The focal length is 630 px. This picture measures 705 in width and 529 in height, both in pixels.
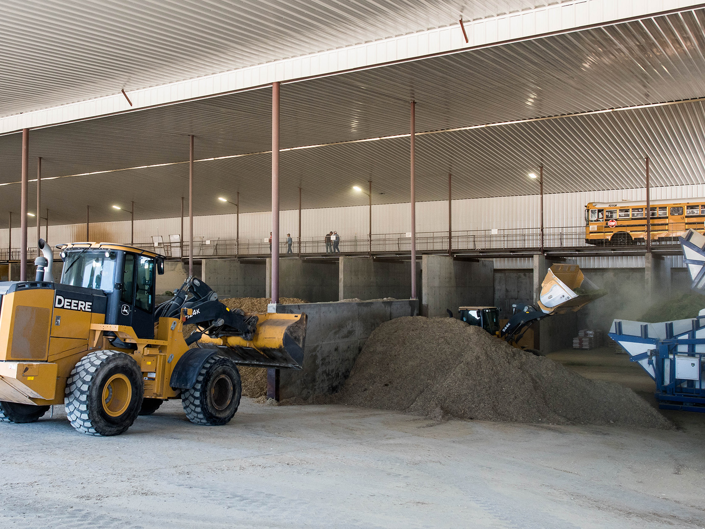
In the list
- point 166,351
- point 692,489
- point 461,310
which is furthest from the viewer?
point 461,310

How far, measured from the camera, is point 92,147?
22.5 meters

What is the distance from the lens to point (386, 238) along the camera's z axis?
36.9m

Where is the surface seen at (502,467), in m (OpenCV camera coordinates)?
(1.79, 2.43, 7.71)

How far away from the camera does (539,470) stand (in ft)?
25.4

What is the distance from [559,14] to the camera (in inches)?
491

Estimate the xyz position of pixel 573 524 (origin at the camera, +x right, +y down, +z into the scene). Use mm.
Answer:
(1884, 2225, 5555)

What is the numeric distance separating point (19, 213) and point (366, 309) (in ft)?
111

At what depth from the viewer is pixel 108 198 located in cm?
3504

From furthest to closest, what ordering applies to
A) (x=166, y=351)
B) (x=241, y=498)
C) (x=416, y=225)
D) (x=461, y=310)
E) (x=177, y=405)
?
(x=416, y=225) > (x=461, y=310) > (x=177, y=405) > (x=166, y=351) > (x=241, y=498)

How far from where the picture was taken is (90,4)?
11.4m

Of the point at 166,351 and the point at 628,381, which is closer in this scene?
the point at 166,351

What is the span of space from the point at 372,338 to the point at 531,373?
3.69 meters

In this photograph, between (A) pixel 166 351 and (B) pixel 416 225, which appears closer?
(A) pixel 166 351

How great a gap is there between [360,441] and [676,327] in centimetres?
880

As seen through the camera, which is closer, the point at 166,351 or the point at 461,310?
the point at 166,351

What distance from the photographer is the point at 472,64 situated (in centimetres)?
1520

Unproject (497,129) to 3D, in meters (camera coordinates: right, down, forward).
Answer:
(4.89, -4.56, 21.77)

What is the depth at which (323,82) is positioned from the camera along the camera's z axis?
16.1 metres

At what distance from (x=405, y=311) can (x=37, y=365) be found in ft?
36.5

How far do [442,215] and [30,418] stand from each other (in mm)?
28972

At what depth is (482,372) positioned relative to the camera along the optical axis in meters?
13.0

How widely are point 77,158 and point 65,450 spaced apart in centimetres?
2008
